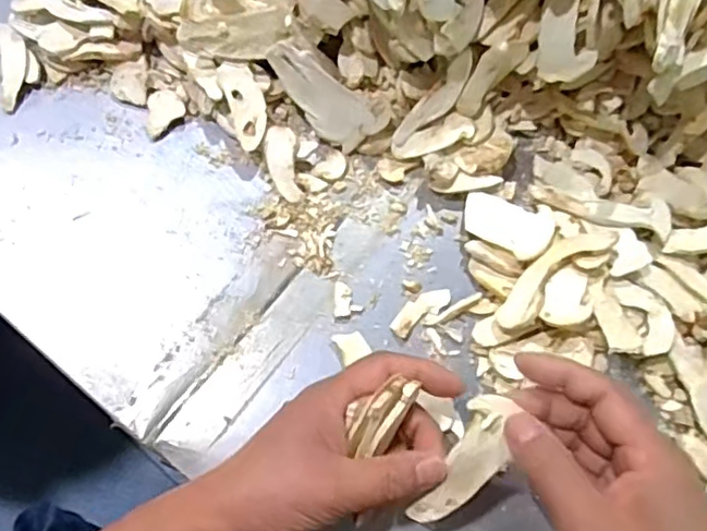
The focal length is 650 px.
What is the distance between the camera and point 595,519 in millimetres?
297

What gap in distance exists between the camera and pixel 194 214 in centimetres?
45.1

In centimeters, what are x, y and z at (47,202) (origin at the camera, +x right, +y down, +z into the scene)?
(-21.5, -4.4, 44.0)

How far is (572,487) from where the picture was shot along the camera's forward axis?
1.005 ft

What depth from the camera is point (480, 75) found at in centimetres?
44.7

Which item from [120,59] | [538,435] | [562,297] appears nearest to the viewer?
[538,435]

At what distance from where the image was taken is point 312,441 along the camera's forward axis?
342 millimetres

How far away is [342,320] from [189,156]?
16.3 centimetres

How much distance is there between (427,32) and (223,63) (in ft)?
0.46

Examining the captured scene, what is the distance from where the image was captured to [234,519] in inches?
12.96

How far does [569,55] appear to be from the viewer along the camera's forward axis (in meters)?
0.42

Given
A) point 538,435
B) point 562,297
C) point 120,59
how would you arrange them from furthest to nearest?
1. point 120,59
2. point 562,297
3. point 538,435

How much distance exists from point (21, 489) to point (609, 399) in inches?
45.51

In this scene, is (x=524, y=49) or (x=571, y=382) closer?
(x=571, y=382)

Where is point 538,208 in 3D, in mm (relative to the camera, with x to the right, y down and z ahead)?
(124, -39, 451)

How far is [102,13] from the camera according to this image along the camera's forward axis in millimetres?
457

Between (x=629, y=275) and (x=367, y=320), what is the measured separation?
0.18 meters

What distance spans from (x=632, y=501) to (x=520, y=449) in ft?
0.17

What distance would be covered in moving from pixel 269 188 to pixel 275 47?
3.79 inches

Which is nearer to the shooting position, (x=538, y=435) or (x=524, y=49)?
(x=538, y=435)

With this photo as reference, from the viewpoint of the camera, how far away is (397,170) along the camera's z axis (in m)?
0.47

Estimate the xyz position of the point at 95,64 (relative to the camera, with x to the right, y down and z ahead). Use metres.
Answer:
(-0.194, -0.150, 0.471)
